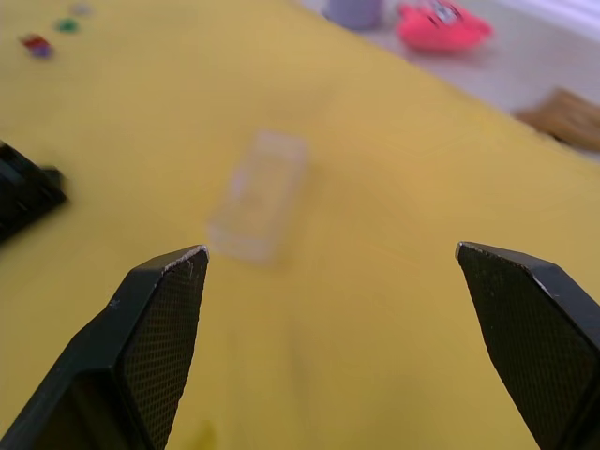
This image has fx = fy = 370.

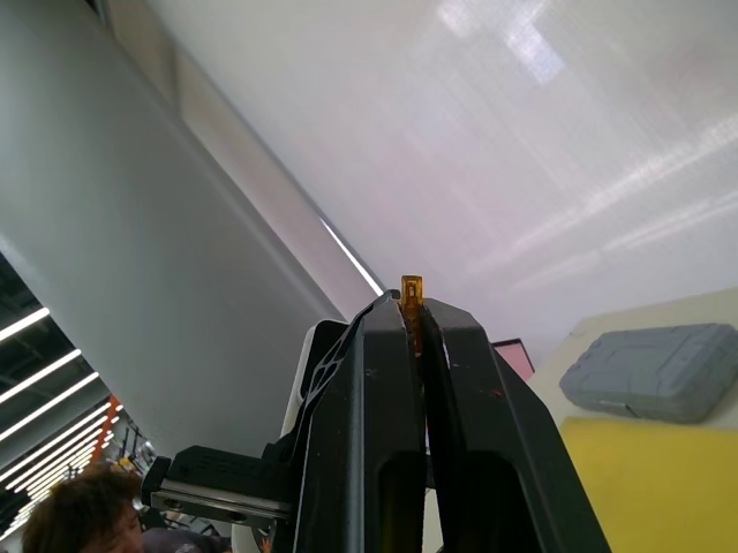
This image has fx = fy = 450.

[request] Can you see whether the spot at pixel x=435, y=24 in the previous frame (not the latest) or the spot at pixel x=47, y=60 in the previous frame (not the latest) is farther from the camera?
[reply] The spot at pixel x=435, y=24 in the previous frame (not the latest)
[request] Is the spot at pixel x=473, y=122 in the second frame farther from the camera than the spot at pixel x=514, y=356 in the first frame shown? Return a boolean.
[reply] True
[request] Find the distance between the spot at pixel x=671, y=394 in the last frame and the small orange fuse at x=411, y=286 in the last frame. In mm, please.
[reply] 485 millimetres
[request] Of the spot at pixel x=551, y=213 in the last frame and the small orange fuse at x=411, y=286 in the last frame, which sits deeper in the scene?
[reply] The spot at pixel x=551, y=213 in the last frame
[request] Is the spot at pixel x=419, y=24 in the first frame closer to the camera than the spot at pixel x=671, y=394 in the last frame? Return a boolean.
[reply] True
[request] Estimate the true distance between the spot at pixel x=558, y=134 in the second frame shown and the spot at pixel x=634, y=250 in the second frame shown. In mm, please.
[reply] 237 millimetres
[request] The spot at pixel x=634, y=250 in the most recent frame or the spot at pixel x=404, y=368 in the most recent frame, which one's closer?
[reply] The spot at pixel x=404, y=368 in the most recent frame
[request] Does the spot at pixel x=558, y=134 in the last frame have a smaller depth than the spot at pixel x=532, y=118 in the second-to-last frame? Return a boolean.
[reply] False
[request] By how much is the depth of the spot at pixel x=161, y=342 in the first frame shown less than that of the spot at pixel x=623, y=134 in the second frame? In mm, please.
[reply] 602 millimetres
